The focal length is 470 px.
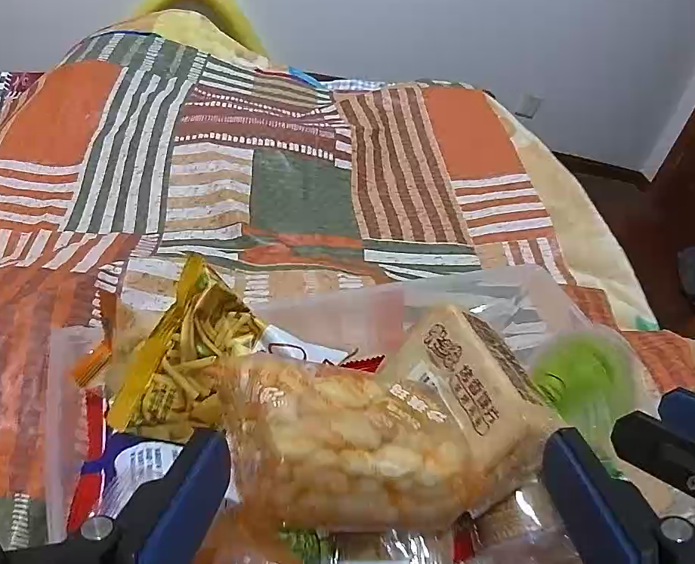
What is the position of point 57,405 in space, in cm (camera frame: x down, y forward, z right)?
(4.3, 14.4, -10.9)

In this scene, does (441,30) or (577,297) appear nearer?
(577,297)

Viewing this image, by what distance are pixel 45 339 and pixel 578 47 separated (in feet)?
6.10

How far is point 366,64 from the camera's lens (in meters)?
1.42

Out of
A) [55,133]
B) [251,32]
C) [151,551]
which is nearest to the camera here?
[151,551]

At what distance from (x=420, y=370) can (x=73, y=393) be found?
14.0 centimetres

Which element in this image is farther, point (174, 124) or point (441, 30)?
point (441, 30)

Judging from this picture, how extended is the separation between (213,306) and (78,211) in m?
0.34

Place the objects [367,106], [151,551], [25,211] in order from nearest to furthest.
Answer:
[151,551], [25,211], [367,106]

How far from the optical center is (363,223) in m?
0.46

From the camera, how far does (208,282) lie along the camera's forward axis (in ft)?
0.50

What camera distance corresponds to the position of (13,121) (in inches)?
16.43

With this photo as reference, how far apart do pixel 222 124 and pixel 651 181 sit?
223.8 cm

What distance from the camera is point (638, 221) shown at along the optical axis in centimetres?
174.9

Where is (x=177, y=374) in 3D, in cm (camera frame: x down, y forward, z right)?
(3.0, 14.4, -5.6)

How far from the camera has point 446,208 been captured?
50.1 cm

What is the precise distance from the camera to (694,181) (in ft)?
5.39

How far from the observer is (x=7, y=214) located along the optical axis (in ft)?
1.18

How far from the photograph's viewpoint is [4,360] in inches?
7.99

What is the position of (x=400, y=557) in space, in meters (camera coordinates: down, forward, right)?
(0.092, 0.135, 0.016)

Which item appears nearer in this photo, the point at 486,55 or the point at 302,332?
the point at 302,332

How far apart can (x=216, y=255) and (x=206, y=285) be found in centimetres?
18.1

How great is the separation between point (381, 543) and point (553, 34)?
1774 millimetres
